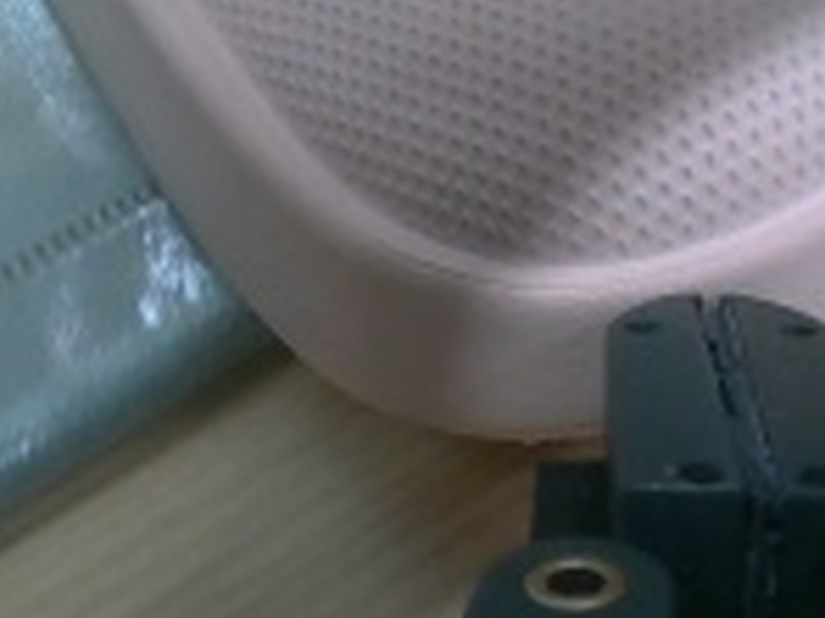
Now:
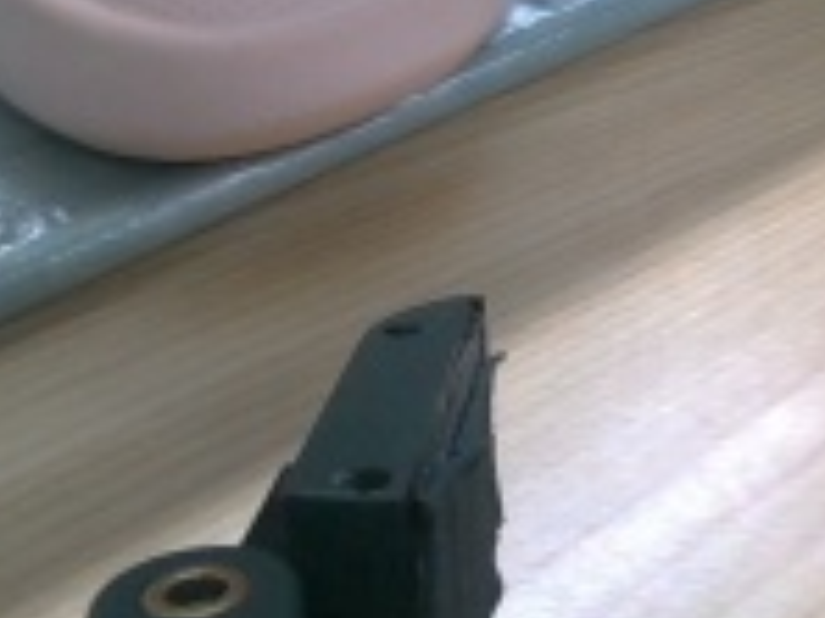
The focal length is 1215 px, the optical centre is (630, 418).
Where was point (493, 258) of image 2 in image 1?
out of view
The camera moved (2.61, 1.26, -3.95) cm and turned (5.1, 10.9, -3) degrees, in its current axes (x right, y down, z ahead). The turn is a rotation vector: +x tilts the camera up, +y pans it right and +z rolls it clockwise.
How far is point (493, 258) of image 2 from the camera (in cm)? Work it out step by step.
Same point in image 1: out of view, so can't triangulate
Depth ≈ 20.4 cm
